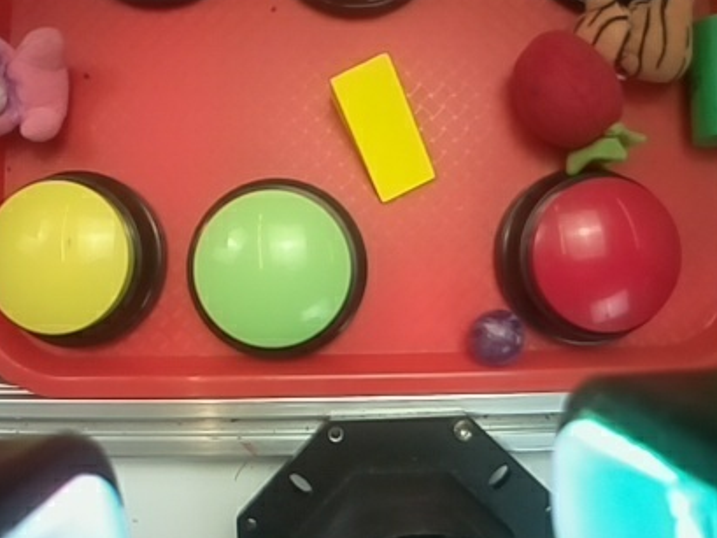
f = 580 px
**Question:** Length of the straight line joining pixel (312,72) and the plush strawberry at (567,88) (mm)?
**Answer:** 123mm.

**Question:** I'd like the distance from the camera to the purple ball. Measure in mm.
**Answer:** 271mm.

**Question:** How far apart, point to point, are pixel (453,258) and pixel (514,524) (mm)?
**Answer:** 128mm.

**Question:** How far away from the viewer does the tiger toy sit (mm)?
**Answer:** 263mm.

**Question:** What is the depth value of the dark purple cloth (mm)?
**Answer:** No dark purple cloth in this image.

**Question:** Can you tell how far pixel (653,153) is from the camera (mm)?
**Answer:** 294mm.

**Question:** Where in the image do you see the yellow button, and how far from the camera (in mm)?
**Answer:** (60,256), 255mm

